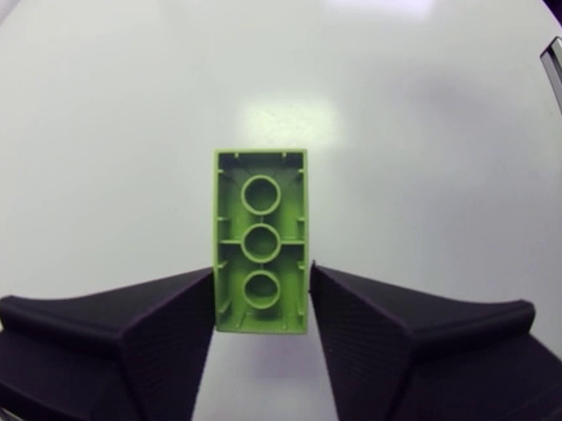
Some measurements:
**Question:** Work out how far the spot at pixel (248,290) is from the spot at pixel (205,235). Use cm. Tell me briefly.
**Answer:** Somewhere around 8.8 centimeters.

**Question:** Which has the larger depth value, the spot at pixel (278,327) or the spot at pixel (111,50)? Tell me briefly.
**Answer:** That's the spot at pixel (111,50).

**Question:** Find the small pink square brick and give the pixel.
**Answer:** I don't see a small pink square brick.

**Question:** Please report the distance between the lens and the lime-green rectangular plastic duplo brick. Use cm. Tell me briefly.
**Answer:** The lime-green rectangular plastic duplo brick sits about 9.8 centimeters away.

